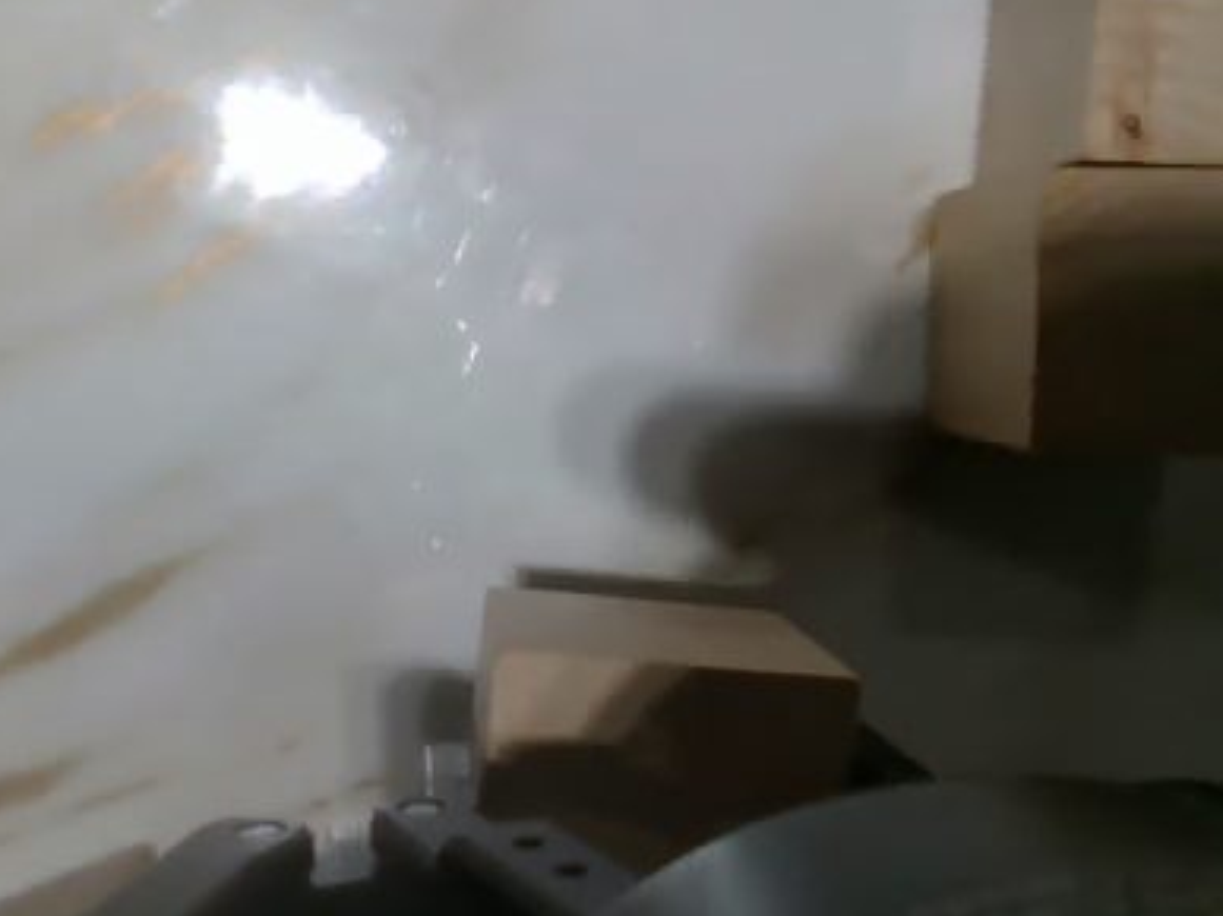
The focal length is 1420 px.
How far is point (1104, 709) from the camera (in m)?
0.295
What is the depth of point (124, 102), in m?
0.289
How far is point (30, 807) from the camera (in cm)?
30.5
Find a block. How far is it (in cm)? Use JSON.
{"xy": [1132, 276], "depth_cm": 23.6}
